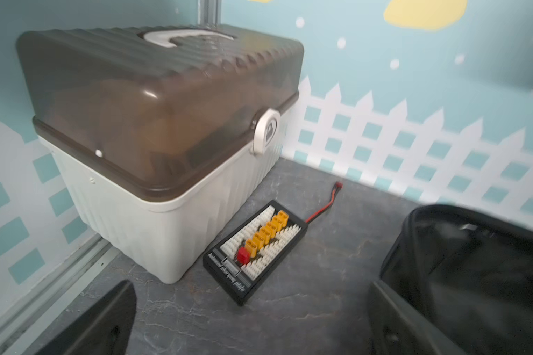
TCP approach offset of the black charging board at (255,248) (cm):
14.9
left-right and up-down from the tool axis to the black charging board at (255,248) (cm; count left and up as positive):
(-1.0, -12.9)
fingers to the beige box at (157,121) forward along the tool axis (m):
0.091
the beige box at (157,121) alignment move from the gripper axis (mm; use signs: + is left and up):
(61, 40)
